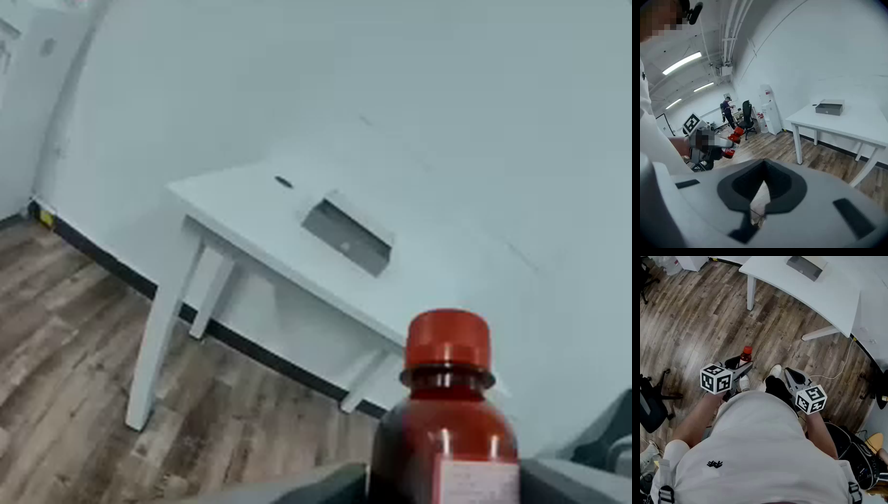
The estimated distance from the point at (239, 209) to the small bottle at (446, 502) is 65.0 cm.
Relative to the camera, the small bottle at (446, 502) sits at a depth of 7.1 cm.
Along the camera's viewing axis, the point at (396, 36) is 91.9 cm out.
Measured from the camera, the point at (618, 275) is 100.1 cm away.
